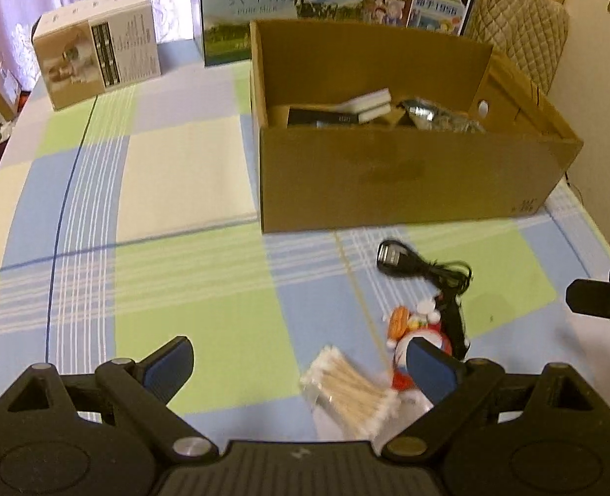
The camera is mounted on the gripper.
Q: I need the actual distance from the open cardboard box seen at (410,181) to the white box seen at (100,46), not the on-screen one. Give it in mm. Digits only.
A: 454
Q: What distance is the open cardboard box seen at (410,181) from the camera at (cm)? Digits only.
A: 31.1
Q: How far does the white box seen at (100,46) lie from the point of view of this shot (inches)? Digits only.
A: 15.9
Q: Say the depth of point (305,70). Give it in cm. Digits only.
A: 42.4
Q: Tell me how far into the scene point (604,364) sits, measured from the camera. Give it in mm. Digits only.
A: 288
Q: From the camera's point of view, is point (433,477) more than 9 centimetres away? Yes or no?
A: no
